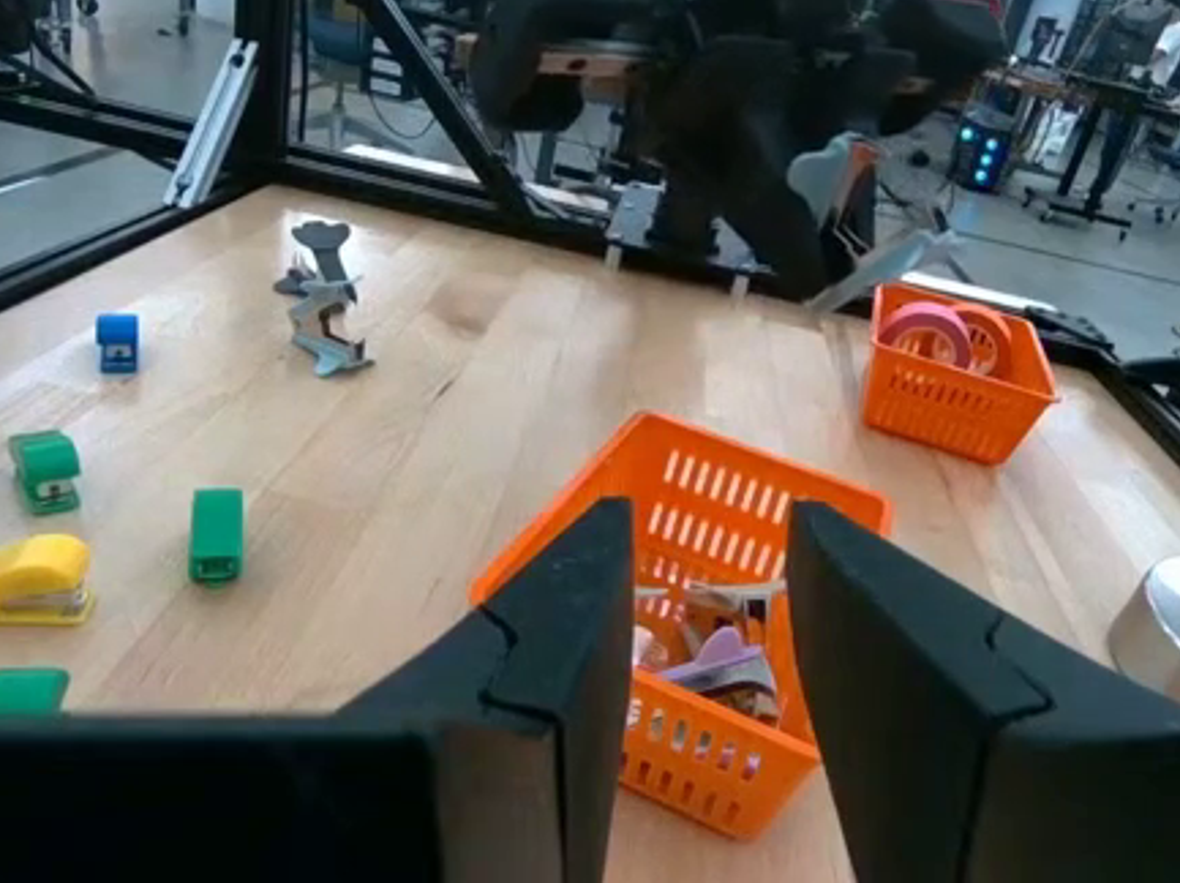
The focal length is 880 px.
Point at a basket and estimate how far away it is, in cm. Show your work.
Pixel: (946, 407)
Endpoints: (874, 352), (1046, 404)
Span in the image = √((1046 - 874)² + (404 - 352)²) = 180 px
Real span ≈ 10.1 cm
Depth = focal length × real span / span in the image = 880 × 10.1 / 180 = 49.4 cm
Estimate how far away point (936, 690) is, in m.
0.064
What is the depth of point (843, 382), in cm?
60.6
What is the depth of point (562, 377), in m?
0.521
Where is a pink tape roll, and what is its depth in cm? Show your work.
Pixel: (922, 328)
Endpoints: (886, 317), (970, 342)
Span in the image = √((970 - 886)² + (342 - 317)²) = 88 px
Real span ≈ 5.8 cm
Depth = focal length × real span / span in the image = 880 × 5.8 / 88 = 58.0 cm
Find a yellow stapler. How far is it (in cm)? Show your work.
Pixel: (14, 584)
Endpoints: (17, 543), (17, 622)
Span in the image = 622 - 543 = 79 px
Real span ≈ 2.6 cm
Depth = focal length × real span / span in the image = 880 × 2.6 / 79 = 29.0 cm
